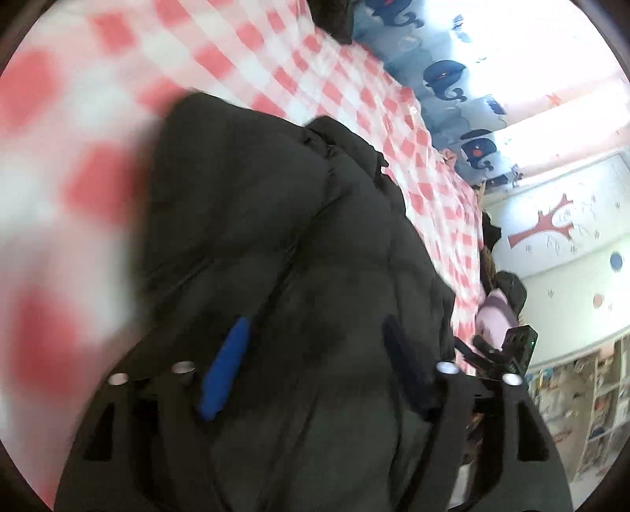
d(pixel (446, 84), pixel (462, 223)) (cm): 67.3
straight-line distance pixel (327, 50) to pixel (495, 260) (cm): 175.9
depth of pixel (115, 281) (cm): 11.0
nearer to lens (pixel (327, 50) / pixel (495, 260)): pixel (327, 50)
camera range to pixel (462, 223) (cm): 99.7
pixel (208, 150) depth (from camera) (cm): 13.3
